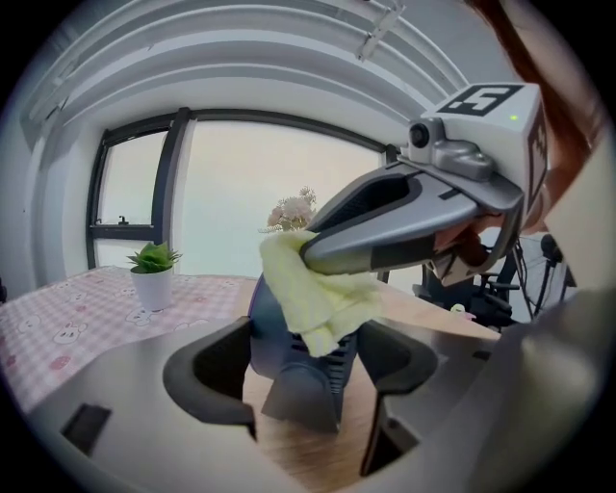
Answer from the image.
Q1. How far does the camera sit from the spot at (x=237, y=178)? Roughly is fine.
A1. approx. 87 cm

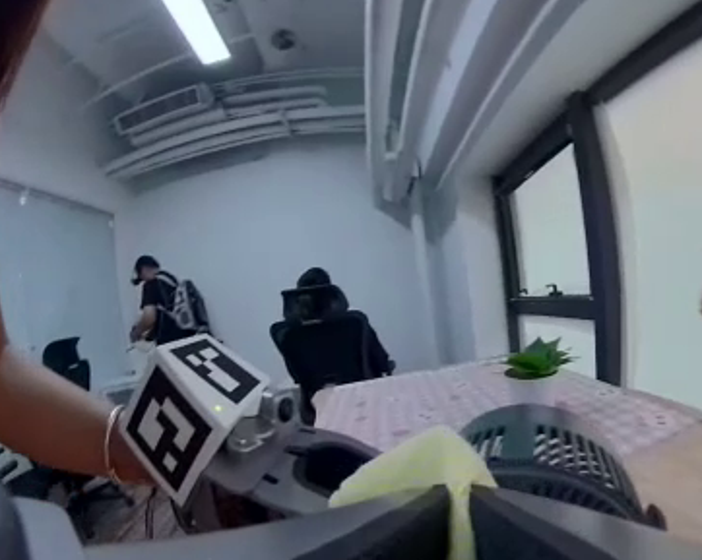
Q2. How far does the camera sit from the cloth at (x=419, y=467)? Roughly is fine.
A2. approx. 10 cm

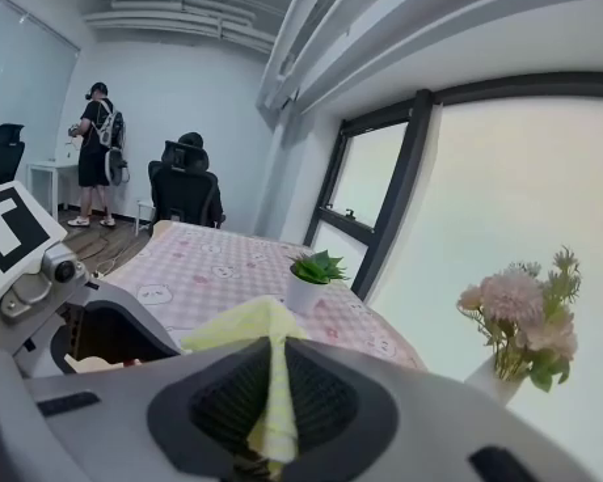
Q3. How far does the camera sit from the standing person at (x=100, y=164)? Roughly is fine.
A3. approx. 173 cm

